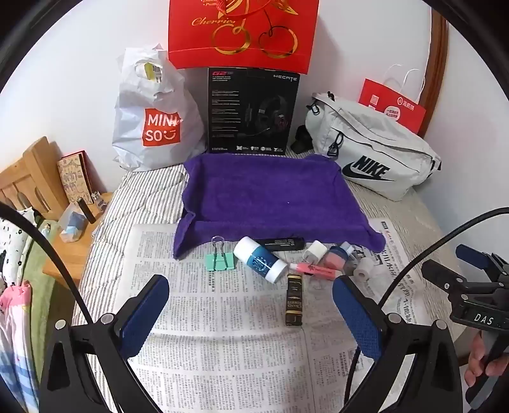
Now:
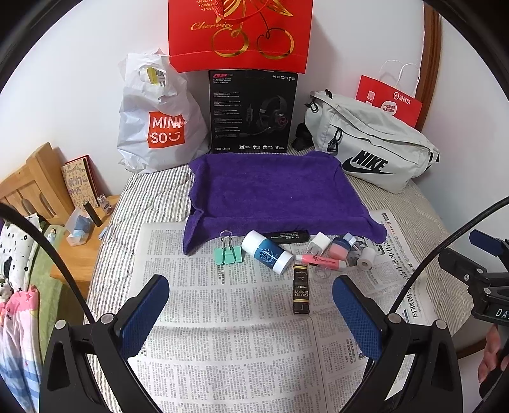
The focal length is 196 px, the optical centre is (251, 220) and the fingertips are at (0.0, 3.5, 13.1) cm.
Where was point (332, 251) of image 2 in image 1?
[328, 260]
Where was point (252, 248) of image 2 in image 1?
[245, 255]
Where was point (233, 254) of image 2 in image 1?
[224, 260]
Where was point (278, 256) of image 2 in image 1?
[272, 264]
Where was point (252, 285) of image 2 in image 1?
[244, 293]
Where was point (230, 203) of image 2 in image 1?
[224, 206]
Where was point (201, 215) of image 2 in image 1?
[193, 219]
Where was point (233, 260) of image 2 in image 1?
[224, 266]
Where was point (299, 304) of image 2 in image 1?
[292, 315]
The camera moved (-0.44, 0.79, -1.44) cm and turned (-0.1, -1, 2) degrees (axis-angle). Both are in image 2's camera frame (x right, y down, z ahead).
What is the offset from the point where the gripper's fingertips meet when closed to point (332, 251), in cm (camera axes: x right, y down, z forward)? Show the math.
Match in image 1: (328, 260)
Lens distortion: small
Corrected for the turn = (328, 260) rotated by (0.1, 1, -2) degrees = (333, 257)
Disparity in y = 257 − 251 = 6 px, too small to triangulate
Depth ≈ 30.3 cm
Right of the camera ≈ 13.4 cm
Down from the camera ≈ 5.0 cm
Offset = (right, down, depth) − fingertips = (13.4, 5.0, 30.3) − (0.0, 3.5, 13.1) = (13.4, 1.5, 17.2) cm
Would the fingertips close on that exact spot? no
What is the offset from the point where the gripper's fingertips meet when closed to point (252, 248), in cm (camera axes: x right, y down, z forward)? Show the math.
Match in image 1: (245, 255)
Lens distortion: small
Corrected for the turn = (245, 255) rotated by (0.1, 1, -2) degrees = (250, 255)
Disparity in y = 255 − 248 = 7 px, too small to triangulate
Depth ≈ 28.8 cm
Right of the camera = (x − centre x) × depth ÷ focal length = (252 − 251) × 28.8 ÷ 196 = 0.1 cm
Down from the camera = (y − centre y) × depth ÷ focal length = (248 − 220) × 28.8 ÷ 196 = 4.1 cm
Offset = (right, down, depth) − fingertips = (0.1, 4.1, 28.8) − (0.0, 3.5, 13.1) = (0.1, 0.6, 15.7) cm
Would the fingertips close on that exact spot? no
